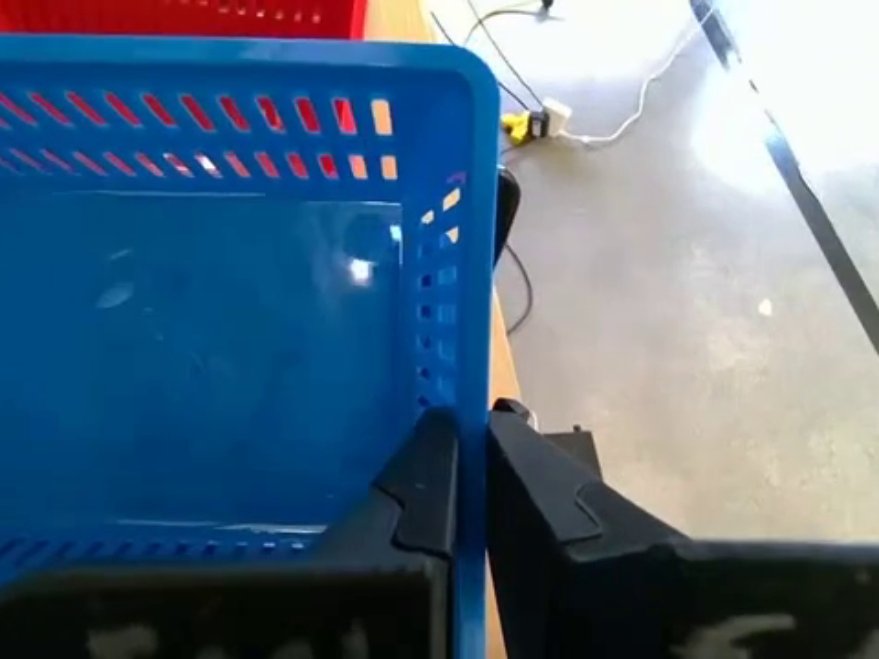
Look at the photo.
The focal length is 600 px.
Own-frame vertical fingertip shift toward the blue basket at x=151, y=229 - up
depth to the blue basket at x=151, y=229 - 0.16m
the blue basket at x=151, y=229 L/R of the fingertips - left
